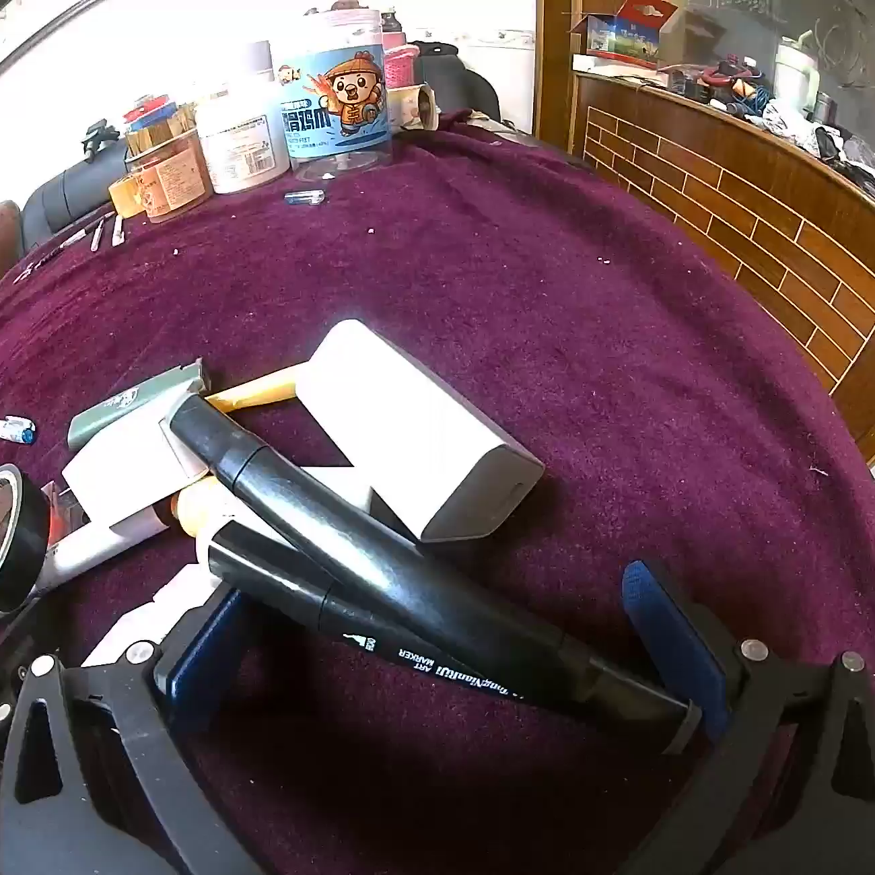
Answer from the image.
Vertical direction of the white block at (450, 472) from the white bottle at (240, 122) in the frame: down
From the camera's view, relative to the white block at (450, 472), the white bottle is on the left.
the depth move for the white bottle to reach the white block at (450, 472), relative to the camera, is closer
